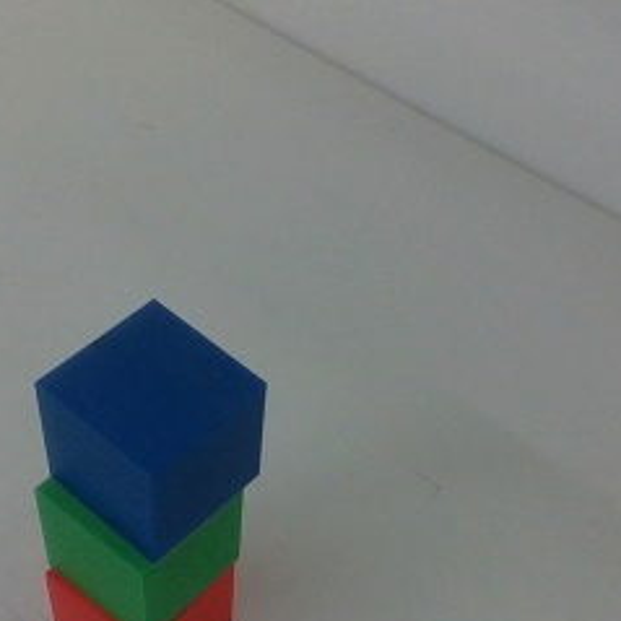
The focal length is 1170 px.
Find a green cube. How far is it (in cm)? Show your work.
Location: (141, 591)
Opposite edges: (47, 556), (223, 571)
Span in the image = √((223 - 47)² + (571 - 556)²) = 177 px
Real span ≈ 6.2 cm
Depth = focal length × real span / span in the image = 1170 × 6.2 / 177 = 41.0 cm
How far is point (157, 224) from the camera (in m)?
0.598
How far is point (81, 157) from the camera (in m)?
0.620
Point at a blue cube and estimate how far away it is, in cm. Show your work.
Location: (152, 401)
Opposite edges: (74, 356), (233, 495)
Span in the image = √((233 - 74)² + (495 - 356)²) = 211 px
Real span ≈ 6.8 cm
Depth = focal length × real span / span in the image = 1170 × 6.8 / 211 = 37.7 cm
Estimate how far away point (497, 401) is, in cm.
55.6
